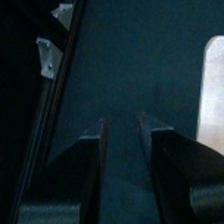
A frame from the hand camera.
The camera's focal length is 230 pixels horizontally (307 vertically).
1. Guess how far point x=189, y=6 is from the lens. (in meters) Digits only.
0.243
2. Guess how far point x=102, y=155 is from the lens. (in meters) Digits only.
0.125
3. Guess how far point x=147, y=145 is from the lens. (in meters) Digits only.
0.126
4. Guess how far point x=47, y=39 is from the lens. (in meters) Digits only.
0.246
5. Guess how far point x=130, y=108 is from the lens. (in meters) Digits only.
0.251
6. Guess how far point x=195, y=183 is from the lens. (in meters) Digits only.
0.075
